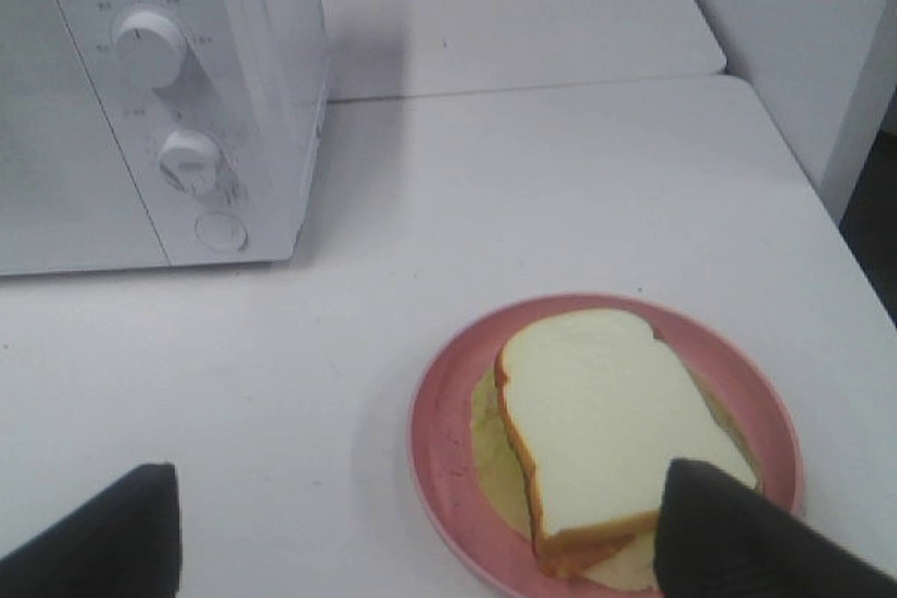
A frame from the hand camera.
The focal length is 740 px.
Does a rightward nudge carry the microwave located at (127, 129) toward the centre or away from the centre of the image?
toward the centre
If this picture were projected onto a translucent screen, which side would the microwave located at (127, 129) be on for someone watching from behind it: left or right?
right
